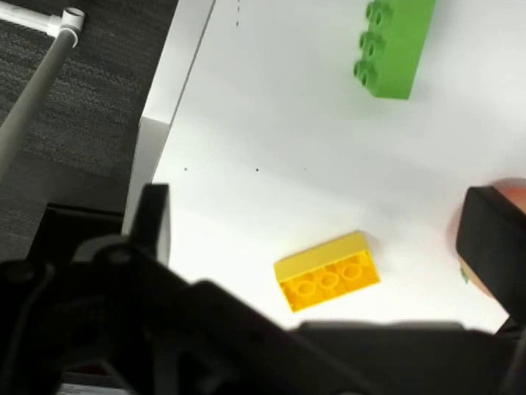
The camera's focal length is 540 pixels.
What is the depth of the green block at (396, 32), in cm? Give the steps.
True span ≈ 3.0 cm
Opposite edges: (368, 25), (425, 39)
Span in pixels = √((425 − 368)² + (39 − 25)²) = 59 px
Depth = focal length × true span ÷ span in pixels = 540 × 3.0 ÷ 59 = 27.5 cm
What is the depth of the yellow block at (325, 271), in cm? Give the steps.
True span ≈ 6.4 cm
Opposite edges: (281, 287), (371, 255)
Span in pixels = √((371 − 281)² + (287 − 255)²) = 96 px
Depth = focal length × true span ÷ span in pixels = 540 × 6.4 ÷ 96 = 36.0 cm
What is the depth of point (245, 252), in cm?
37.3
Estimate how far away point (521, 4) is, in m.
0.297
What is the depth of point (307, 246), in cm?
37.2
